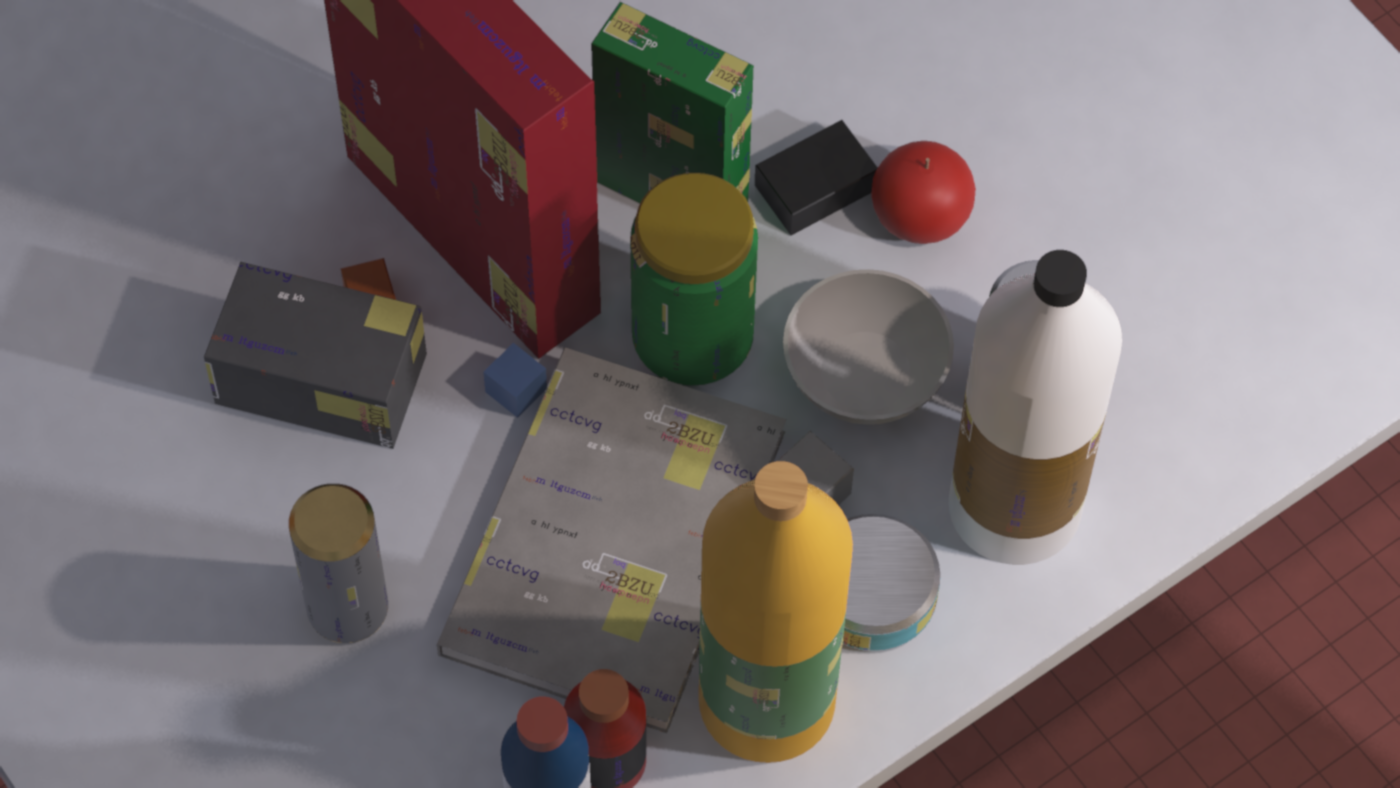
the bottle seen at 1033,412 distance from viewpoint - 2.16 m
the jar seen at 693,279 to the spot at pixel 344,399 straight line - 0.25 m
the can seen at 339,562 observed depth - 2.21 m
